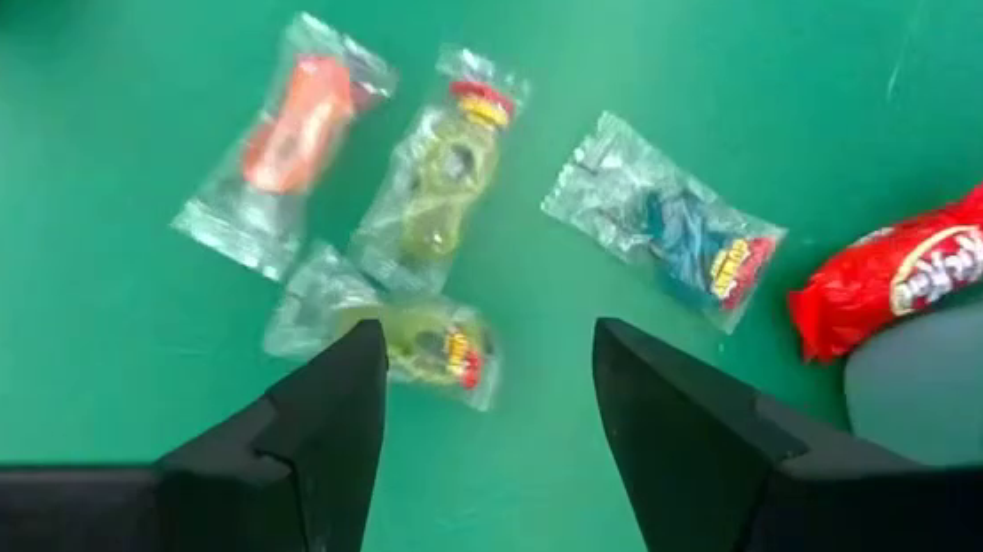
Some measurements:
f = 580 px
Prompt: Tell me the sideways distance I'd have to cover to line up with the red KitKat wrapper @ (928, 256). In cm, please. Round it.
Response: Roughly 14 centimeters right.

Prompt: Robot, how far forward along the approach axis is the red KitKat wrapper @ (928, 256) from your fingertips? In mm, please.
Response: Close to 68 millimeters.

